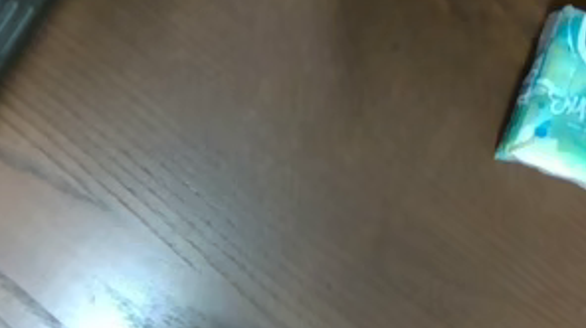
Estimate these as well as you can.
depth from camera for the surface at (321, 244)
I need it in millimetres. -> around 332 mm
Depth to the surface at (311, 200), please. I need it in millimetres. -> around 331 mm
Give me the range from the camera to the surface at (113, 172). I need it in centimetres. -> around 32.8 cm
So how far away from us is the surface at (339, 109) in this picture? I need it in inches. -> around 12.9 in
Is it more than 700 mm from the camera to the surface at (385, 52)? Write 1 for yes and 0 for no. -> 0
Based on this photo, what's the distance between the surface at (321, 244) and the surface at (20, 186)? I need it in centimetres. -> around 16.0 cm
